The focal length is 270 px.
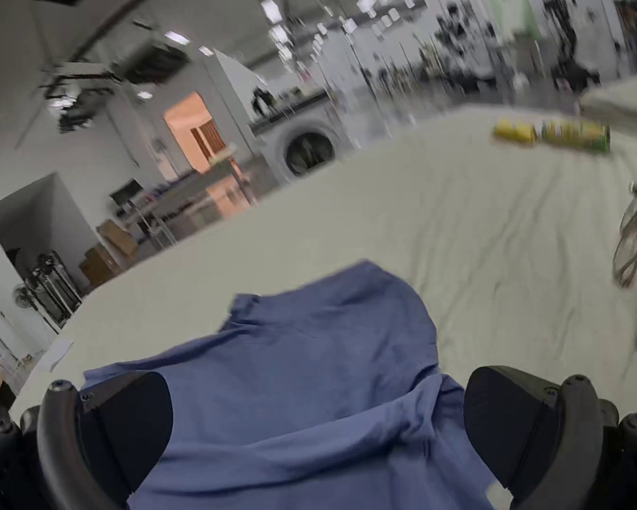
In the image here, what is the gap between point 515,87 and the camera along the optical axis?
2770mm

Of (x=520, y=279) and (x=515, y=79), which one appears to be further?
(x=515, y=79)

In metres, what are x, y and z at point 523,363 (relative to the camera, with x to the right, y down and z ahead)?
(0.179, 0.098, 0.182)

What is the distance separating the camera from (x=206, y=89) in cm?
541.2

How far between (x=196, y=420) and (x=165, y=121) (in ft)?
24.61

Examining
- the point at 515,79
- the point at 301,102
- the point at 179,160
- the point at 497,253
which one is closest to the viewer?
the point at 497,253

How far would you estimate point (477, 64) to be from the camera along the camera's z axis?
3.28m

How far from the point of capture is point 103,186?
4.59 metres

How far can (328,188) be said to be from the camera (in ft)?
2.37

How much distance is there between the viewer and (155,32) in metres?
5.24

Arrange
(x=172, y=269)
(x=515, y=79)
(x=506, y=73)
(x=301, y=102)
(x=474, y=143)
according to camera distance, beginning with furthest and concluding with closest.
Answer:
(x=506, y=73)
(x=515, y=79)
(x=301, y=102)
(x=172, y=269)
(x=474, y=143)

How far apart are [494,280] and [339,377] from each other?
20.0 cm

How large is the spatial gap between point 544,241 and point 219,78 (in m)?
7.09

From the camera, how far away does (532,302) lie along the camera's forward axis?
218 mm

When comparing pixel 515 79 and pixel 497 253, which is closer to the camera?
pixel 497 253

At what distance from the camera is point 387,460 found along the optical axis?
175 mm

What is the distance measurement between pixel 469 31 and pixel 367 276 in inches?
193.40

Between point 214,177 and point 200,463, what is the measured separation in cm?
176.4

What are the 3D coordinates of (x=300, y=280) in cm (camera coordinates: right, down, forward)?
(-2.9, 4.1, 43.4)

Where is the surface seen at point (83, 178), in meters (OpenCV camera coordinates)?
(-4.883, -1.490, 4.089)

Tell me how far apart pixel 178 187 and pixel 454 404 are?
1.91 meters

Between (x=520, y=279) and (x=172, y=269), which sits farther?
(x=172, y=269)

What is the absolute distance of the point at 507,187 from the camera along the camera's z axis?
0.37 meters
